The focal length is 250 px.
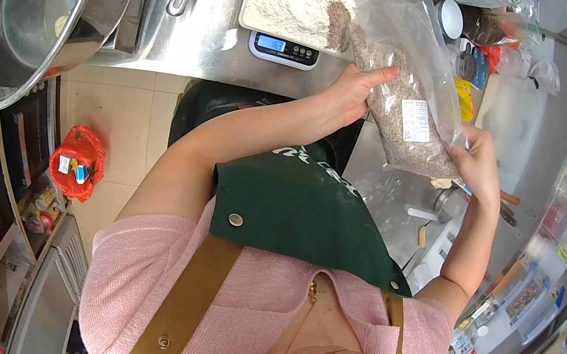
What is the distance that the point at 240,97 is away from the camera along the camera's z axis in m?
0.524

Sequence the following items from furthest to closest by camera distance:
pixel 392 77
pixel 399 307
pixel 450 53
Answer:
pixel 450 53, pixel 392 77, pixel 399 307

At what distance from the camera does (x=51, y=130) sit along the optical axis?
89.6 centimetres

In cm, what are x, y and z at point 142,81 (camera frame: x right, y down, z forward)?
(-70.5, -48.9, 107.8)

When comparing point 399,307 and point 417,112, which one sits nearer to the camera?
point 399,307

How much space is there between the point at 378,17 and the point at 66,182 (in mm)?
1489

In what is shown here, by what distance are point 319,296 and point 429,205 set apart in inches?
38.07

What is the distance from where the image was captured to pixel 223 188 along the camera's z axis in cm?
21.4

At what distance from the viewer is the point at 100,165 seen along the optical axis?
102.5 cm

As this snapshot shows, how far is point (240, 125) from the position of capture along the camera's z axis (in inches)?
12.37

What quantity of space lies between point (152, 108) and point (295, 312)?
51.09 inches

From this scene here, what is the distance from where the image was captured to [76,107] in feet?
3.280

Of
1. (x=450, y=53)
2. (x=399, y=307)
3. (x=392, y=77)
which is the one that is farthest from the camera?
(x=450, y=53)

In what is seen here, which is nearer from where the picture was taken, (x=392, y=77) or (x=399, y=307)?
(x=399, y=307)

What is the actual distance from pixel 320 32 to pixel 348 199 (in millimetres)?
271

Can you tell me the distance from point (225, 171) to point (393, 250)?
102.9 cm

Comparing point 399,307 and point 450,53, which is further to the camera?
point 450,53

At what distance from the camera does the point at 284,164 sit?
0.271 metres

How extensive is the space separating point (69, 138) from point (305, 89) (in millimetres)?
1170

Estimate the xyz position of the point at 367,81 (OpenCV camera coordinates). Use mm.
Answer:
(116, -126, 311)

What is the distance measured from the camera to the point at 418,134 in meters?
0.320

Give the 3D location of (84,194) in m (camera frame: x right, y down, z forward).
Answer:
(-1.056, 0.106, 1.044)

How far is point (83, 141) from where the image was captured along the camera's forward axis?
3.120 ft
